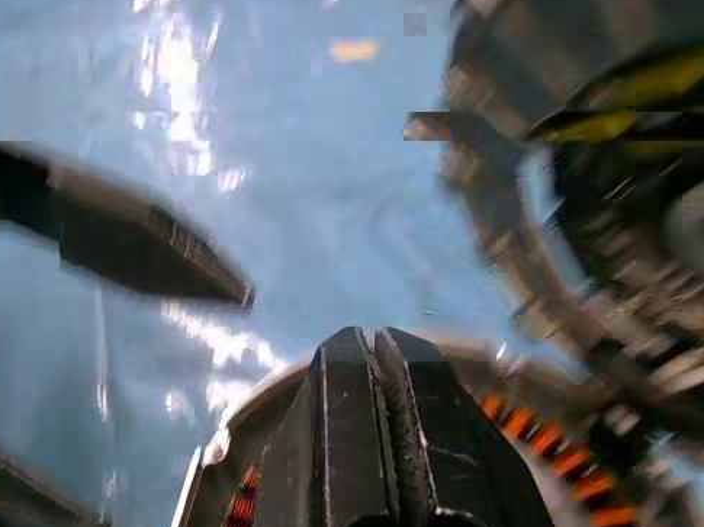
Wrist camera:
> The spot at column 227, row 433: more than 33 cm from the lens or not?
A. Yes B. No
B
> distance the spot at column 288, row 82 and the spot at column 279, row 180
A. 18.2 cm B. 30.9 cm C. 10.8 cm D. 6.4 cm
C
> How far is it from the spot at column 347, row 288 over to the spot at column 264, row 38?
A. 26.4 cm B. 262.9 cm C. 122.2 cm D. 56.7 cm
A
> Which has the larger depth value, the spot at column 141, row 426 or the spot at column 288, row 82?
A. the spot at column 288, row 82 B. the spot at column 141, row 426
A
